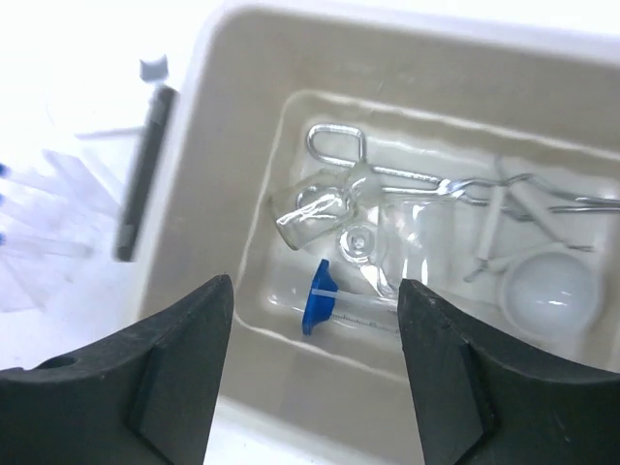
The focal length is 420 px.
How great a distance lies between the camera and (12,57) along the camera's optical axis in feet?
1.424

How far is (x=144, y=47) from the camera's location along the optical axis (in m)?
0.391

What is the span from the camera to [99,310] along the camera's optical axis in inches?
15.69

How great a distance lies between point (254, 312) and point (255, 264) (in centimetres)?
4.2

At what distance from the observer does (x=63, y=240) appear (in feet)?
1.348

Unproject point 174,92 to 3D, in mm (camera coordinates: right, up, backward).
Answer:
(-76, 79, -239)

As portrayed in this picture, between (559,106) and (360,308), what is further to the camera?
(360,308)

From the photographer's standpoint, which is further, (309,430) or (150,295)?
(150,295)

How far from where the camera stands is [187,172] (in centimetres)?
22.7

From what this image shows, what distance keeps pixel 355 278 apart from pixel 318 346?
6.1cm

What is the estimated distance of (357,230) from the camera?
1.113 ft

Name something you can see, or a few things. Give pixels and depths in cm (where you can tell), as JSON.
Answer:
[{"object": "blue-capped tube", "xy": [342, 308], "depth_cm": 34.0}, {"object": "beige tub", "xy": [457, 87], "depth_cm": 23.3}, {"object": "glass beaker", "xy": [310, 216]}, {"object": "round white dish", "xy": [549, 292], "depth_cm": 30.1}]

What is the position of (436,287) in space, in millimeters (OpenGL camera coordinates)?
(98, -42, -323)

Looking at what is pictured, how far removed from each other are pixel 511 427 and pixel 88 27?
481 millimetres

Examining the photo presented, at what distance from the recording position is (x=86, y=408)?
5.6 centimetres

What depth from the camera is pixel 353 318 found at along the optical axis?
1.108 ft

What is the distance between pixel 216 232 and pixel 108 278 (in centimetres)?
18.5

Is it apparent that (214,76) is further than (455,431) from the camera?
Yes
